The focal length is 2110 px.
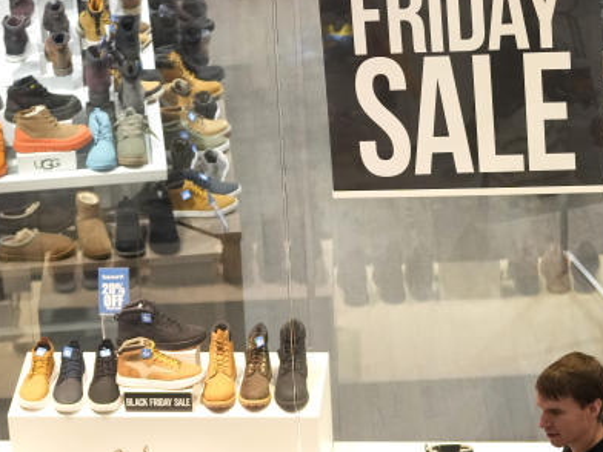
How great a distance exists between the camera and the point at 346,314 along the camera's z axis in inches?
237

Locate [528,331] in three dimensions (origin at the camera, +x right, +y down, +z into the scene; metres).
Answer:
(0.65, 0.30, 6.02)

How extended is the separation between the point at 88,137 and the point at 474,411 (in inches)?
54.4

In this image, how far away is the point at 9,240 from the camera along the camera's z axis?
5.60 m

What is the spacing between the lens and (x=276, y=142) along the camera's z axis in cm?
543

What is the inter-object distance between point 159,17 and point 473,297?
1248mm

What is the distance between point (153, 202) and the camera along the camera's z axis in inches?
218

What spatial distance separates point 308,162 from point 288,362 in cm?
53

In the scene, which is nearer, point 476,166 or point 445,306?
point 476,166

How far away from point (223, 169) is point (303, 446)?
754 millimetres

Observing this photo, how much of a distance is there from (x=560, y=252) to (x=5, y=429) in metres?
1.61

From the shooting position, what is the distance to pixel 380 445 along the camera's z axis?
18.8 feet

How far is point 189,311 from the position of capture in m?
5.57

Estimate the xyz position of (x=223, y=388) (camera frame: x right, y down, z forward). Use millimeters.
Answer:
(-198, 413, 5387)

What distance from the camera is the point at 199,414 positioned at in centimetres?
538

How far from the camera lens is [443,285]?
594 centimetres

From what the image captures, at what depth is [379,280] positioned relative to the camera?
231 inches

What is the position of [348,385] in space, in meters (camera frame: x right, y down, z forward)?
(0.13, 0.45, 5.95)

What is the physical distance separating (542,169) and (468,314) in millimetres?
1008
